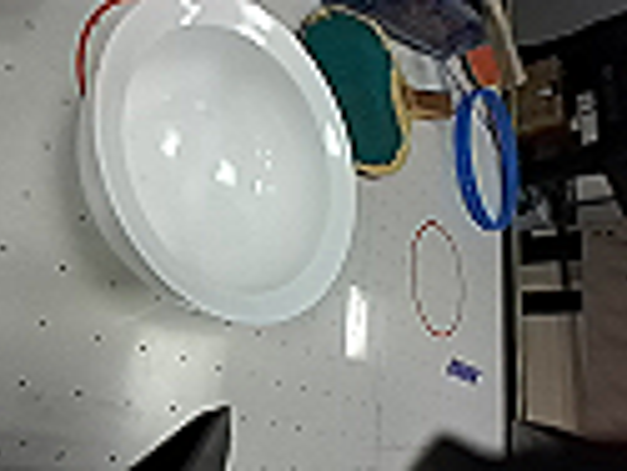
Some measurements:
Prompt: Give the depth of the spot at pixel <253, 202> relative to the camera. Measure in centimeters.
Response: 25 cm

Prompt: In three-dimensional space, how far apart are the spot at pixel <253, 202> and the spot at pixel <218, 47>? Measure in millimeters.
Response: 81 mm

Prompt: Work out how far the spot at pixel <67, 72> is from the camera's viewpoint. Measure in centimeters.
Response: 22 cm

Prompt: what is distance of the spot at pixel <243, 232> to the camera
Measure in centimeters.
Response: 24 cm

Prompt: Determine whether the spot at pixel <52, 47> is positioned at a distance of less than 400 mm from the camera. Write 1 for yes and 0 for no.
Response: 1

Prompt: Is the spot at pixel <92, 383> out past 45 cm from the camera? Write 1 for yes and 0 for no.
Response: 0

